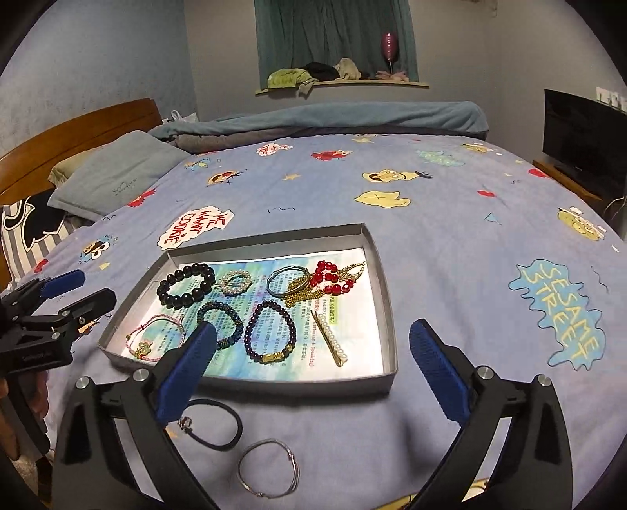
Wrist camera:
Q1. How far off is the surface at (315, 65) from the surface at (194, 248)?
(A) 458.9 cm
(B) 241.8 cm
A1. B

Q2. Can you tell if the surface at (287, 378) is closer to the camera than the surface at (315, 65)?
(A) No
(B) Yes
A2. B

Q3. Is the distance from the camera to the surface at (504, 159) smaller than the distance from the camera to the surface at (194, 215)?
(A) Yes
(B) No
A3. B

Q4. How far does the camera sit from the surface at (371, 366)?
(A) 70.1 cm
(B) 27.2 cm
(C) 17.0 cm
(D) 43.7 cm
A4. C

Q5. Is the surface at (194, 248) farther from the camera than the surface at (332, 293)?
(A) No
(B) Yes
A5. B

Q6. Length of the straight line joining the surface at (504, 159) and the surface at (287, 378)?
(A) 44.2 cm
(B) 90.1 cm
A6. B

Q7. For the log: distance between the surface at (194, 215) and the surface at (371, 366)?
(A) 30.0 cm
(B) 46.1 cm
(C) 70.8 cm
(D) 19.5 cm
A7. B

